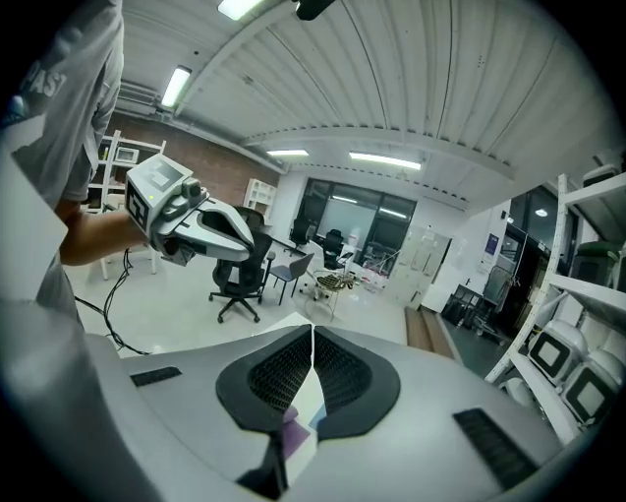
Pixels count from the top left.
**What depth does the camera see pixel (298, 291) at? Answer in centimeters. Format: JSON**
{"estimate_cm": 243.9}

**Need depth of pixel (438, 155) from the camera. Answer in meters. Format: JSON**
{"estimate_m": 1.735}

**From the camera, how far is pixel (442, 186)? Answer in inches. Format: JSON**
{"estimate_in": 102.1}

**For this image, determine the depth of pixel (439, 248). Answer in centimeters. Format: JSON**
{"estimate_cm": 264.0}

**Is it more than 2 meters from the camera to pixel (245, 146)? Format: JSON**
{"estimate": true}

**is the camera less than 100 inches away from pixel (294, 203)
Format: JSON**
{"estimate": false}

